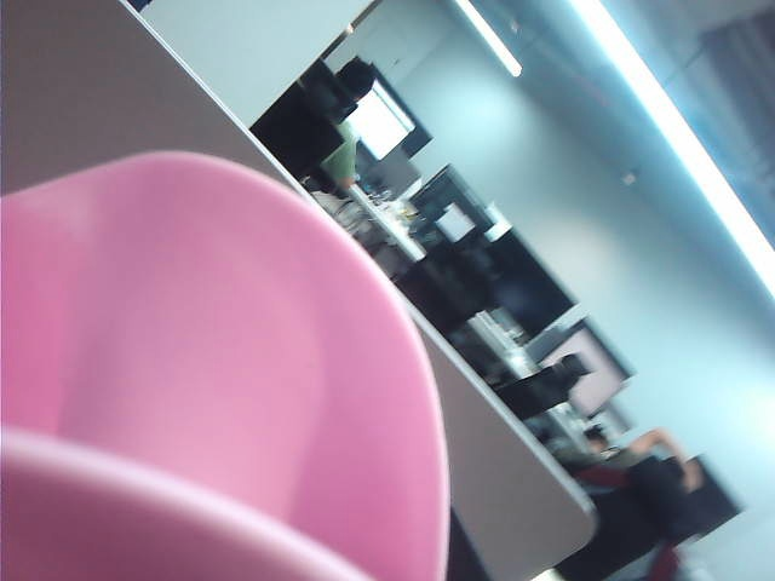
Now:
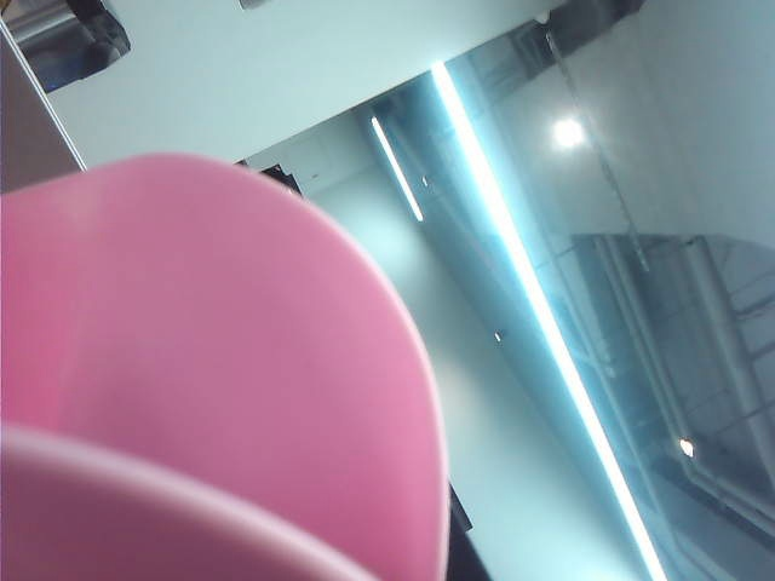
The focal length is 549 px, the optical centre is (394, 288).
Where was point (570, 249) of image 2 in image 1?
[700, 53]
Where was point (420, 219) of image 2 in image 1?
[517, 74]
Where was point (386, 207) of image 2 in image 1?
[477, 72]
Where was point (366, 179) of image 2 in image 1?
[450, 48]
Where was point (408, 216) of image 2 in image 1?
[503, 74]
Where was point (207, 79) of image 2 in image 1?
out of view
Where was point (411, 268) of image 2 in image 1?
[518, 129]
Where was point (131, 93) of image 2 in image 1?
[200, 21]
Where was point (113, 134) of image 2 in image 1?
[198, 69]
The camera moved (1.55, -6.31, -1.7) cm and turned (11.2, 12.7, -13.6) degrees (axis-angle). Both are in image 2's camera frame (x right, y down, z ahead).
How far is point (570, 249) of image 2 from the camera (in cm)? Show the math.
In image 1: (700, 53)
Lens distortion: small
Without the rotation = (700, 53) rotated by (-11.2, -12.7, 13.6) degrees = (574, 240)
Disparity in y = 240 − 249 = -9 px, too small to triangulate
Depth ≈ 390.6 cm
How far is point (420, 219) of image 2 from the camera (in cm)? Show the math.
In image 1: (517, 74)
Lens distortion: small
Without the rotation = (517, 74) rotated by (-11.2, -12.7, 13.6) degrees = (422, 212)
Disparity in y = 212 − 219 = -7 px, too small to triangulate
Depth ≈ 517.6 cm
